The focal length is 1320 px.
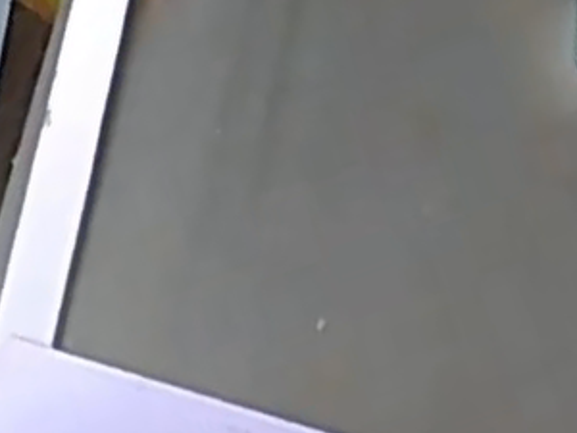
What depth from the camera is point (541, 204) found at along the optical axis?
62.8 centimetres

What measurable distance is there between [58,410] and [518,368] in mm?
205

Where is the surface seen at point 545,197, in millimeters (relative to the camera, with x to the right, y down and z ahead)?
(123, -9, 631)

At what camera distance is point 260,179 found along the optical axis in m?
0.64

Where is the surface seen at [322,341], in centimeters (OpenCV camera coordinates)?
(1.5, 5.7, 59.7)

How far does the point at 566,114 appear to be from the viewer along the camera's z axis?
0.65 meters

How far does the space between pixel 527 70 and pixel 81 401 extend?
274 mm

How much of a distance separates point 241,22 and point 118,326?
0.571 feet

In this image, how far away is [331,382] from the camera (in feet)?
1.93

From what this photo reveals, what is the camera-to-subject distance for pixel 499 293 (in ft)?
1.99

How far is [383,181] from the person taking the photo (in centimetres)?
63.6

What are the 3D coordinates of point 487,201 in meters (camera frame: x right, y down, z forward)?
(0.095, -0.007, 0.632)

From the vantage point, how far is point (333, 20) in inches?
26.56

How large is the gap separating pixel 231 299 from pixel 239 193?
0.06 meters

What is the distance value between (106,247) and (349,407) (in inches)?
5.32

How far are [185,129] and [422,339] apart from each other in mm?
154

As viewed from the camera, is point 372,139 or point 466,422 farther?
point 372,139

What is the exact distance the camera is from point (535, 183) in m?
0.64

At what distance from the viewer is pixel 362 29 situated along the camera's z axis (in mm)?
671

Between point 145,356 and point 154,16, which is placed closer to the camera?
point 145,356
